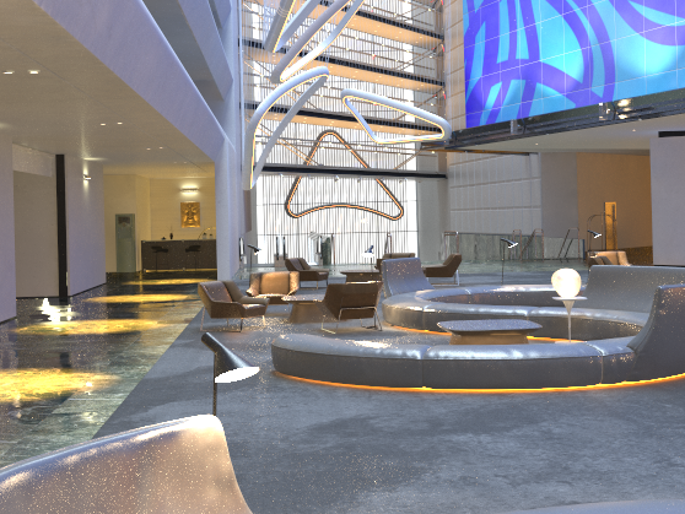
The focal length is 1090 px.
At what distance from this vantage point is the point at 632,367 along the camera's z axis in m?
10.9

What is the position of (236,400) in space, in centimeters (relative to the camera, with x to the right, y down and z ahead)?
(-103, 138, 1054)

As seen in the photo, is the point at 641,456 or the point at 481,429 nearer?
the point at 641,456

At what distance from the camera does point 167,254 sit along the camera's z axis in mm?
38531

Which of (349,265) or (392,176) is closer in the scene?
(349,265)

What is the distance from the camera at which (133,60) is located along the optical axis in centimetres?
1296

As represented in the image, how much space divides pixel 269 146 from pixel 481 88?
29.4 ft

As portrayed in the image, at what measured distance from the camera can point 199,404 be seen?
1037 centimetres

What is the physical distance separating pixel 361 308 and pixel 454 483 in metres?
9.37

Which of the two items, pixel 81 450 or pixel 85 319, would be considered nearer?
pixel 81 450

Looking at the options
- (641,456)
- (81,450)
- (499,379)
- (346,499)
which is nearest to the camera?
(81,450)

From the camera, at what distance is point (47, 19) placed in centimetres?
885

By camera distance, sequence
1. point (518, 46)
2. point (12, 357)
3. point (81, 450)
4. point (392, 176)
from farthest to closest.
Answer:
1. point (392, 176)
2. point (518, 46)
3. point (12, 357)
4. point (81, 450)

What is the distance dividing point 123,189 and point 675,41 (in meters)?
19.3

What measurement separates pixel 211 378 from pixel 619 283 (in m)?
5.99

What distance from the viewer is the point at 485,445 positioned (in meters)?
8.28

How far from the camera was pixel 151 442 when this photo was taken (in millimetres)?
3985

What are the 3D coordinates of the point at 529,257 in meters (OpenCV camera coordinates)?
(8.16, -0.02, 47.90)

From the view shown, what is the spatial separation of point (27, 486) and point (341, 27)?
93.0 feet

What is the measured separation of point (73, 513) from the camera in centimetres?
360

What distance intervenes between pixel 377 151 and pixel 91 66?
42.4 m

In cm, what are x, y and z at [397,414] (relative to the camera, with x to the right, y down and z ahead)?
(48, 138, 966)

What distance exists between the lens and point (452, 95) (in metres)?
58.8
